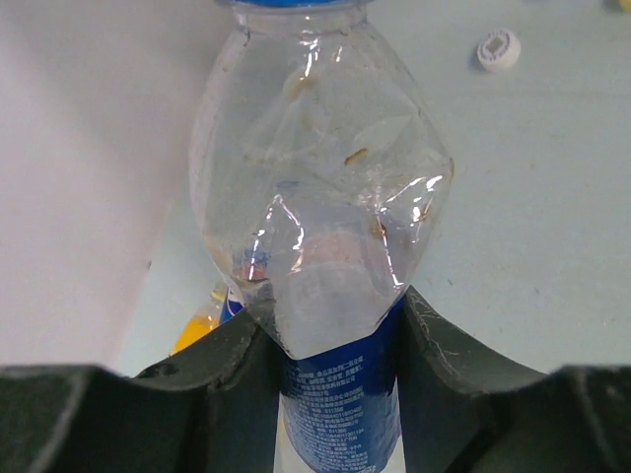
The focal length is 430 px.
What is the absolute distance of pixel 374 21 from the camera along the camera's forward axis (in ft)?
1.414

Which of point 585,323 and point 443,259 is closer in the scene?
point 585,323

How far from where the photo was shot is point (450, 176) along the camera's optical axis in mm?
322

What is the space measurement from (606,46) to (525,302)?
179mm

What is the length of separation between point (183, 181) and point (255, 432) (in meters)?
0.611

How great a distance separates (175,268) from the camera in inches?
24.25

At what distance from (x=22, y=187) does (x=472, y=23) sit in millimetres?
562

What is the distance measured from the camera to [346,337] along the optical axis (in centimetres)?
10.3

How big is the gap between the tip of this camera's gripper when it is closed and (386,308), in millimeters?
44

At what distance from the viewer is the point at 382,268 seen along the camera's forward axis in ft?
0.328

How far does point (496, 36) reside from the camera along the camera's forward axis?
1.026 feet

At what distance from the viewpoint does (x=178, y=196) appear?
2.168ft

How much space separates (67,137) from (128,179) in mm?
92

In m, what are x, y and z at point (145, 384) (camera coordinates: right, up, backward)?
(-0.018, -0.016, -0.046)

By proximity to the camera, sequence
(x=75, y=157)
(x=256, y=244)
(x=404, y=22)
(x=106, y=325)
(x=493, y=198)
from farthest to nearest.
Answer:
(x=106, y=325) → (x=75, y=157) → (x=404, y=22) → (x=493, y=198) → (x=256, y=244)

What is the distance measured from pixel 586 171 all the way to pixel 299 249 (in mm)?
247

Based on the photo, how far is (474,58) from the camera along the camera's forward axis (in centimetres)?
33.7

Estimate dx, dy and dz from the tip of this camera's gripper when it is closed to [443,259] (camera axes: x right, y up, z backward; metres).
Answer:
(0.088, 0.000, -0.170)

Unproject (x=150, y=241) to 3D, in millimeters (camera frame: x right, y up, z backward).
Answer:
(-256, -9, -682)

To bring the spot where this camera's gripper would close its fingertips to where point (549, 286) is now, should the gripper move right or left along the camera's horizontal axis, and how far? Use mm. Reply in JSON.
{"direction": "right", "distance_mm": 141}

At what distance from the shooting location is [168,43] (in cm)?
61.4

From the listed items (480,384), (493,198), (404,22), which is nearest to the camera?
(480,384)

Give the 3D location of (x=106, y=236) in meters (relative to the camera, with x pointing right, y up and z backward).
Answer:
(-0.303, -0.001, -0.643)

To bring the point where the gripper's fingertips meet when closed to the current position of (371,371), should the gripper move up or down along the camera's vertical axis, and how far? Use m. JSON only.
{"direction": "down", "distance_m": 0.018}

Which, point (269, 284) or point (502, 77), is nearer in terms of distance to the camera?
point (269, 284)

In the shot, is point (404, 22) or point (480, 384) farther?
point (404, 22)

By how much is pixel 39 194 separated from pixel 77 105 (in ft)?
0.412
